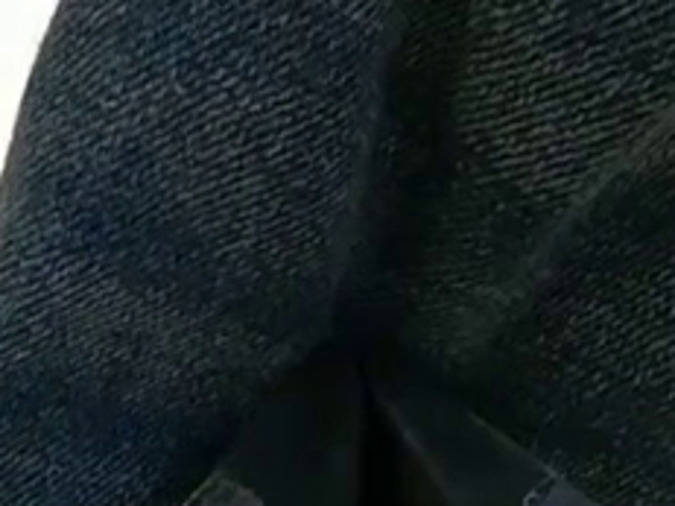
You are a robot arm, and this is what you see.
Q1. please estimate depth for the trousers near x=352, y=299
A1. 10.7 cm.

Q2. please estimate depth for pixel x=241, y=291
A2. 10.4 cm.

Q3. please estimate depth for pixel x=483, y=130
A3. 9.8 cm.

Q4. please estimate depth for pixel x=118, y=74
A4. 9.7 cm.

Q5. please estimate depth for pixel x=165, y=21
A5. 9.6 cm.

